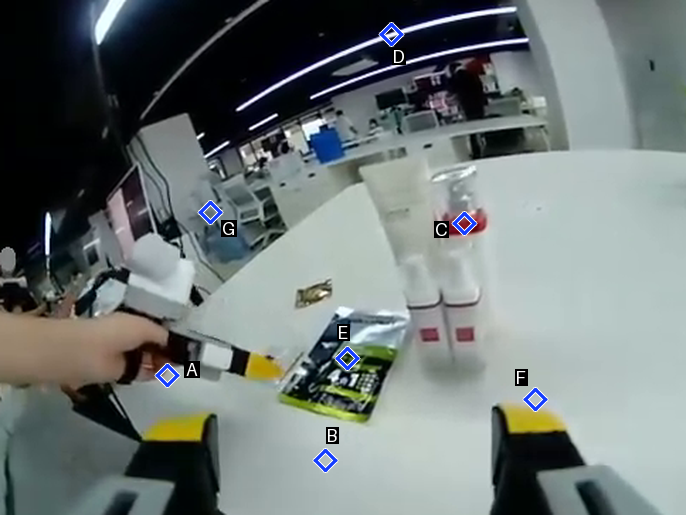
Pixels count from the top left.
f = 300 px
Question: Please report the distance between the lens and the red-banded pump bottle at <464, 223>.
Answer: 22.7 centimeters from the camera.

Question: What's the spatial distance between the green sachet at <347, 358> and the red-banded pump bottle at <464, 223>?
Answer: roughly 18.9 centimeters

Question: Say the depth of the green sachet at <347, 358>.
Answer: It's 31.5 centimeters away.

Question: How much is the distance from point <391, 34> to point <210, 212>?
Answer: 381.3 centimeters or so.

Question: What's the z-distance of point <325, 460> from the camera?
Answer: 20.8 centimeters.

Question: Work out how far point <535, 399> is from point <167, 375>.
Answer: I get 52.1 centimeters.

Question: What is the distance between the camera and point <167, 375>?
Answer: It's about 41.6 centimeters away.

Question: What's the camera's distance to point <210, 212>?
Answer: I'd estimate 384.0 centimeters.

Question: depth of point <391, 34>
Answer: About 361.3 centimeters from the camera.

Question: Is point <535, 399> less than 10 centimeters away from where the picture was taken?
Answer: No

